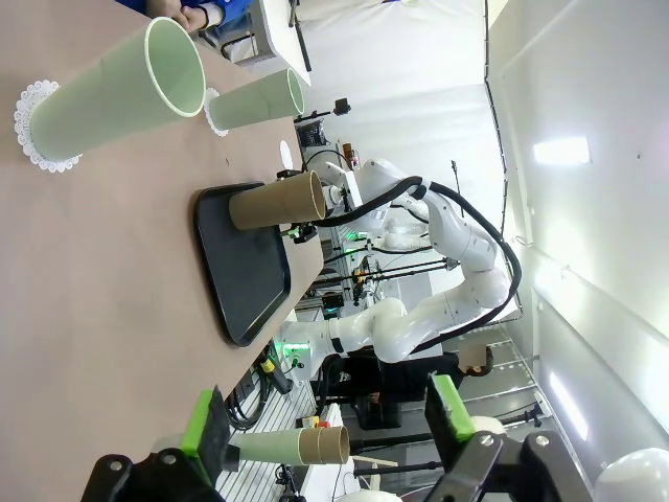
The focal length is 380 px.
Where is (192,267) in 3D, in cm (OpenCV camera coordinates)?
(-19.5, 1.3, 52.4)

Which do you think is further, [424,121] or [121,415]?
[424,121]

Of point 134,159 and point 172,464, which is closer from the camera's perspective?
point 172,464

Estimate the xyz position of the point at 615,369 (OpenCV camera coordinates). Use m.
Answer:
(2.441, 0.947, 2.468)

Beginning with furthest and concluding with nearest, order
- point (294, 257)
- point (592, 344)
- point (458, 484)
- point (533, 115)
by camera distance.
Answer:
point (533, 115) → point (592, 344) → point (294, 257) → point (458, 484)

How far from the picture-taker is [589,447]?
2.820m

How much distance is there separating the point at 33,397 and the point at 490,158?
4.008m

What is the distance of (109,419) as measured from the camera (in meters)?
0.295

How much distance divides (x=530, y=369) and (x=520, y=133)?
2821 mm

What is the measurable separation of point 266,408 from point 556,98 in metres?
3.402

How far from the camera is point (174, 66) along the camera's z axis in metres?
0.273

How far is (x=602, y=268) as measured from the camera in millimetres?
2599

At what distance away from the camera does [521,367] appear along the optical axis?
415.1 centimetres

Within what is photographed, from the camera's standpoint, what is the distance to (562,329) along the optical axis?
3.448 m

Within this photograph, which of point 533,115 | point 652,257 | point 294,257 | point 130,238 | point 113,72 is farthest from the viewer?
point 533,115

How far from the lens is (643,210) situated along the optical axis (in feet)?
6.497

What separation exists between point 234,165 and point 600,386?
11.835 ft

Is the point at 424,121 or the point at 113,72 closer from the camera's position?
the point at 113,72

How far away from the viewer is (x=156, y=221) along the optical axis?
0.449 m

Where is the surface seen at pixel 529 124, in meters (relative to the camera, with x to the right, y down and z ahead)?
(2.105, -1.392, 3.413)

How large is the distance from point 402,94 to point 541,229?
2046 millimetres

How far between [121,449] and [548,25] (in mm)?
3767

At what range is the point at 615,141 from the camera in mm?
2135
